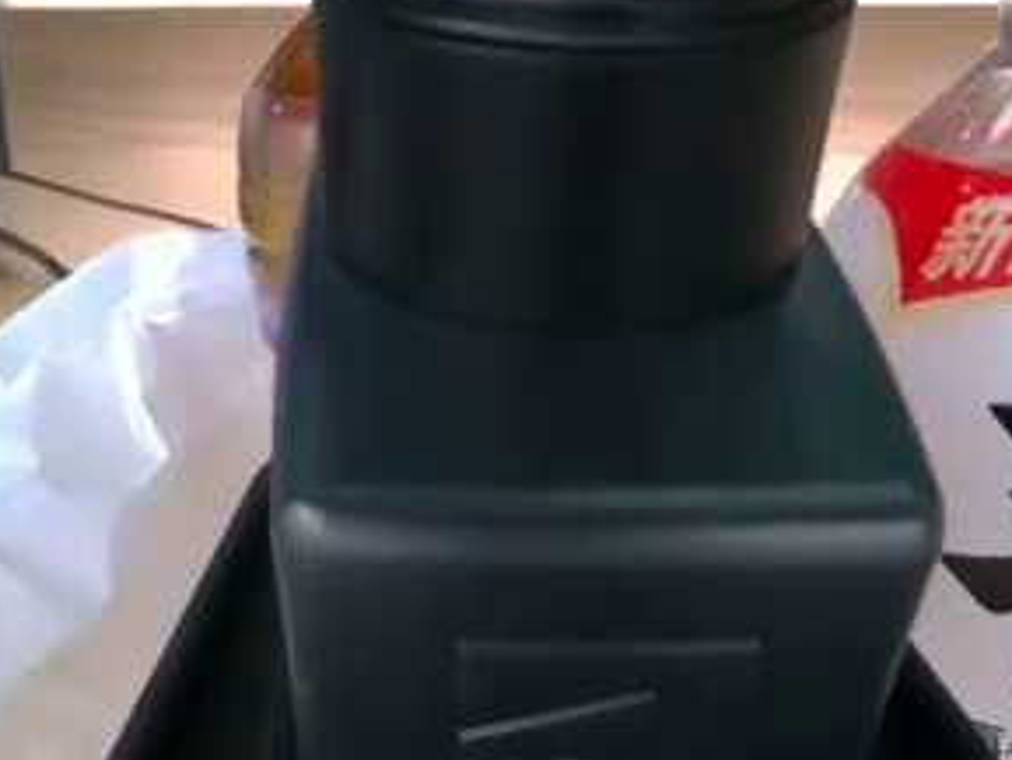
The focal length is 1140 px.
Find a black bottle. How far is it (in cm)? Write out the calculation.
Pixel: (604, 488)
Edge pixels: (274, 493), (933, 493)
Apparent span = 933 - 274 = 659 px
Physical span: about 3.3 cm
Distance from the camera = focal length * physical span / apparent span = 1140 * 3.3 / 659 = 5.7 cm
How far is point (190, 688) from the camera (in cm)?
9.0
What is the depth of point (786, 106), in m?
0.06
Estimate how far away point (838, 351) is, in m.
0.07
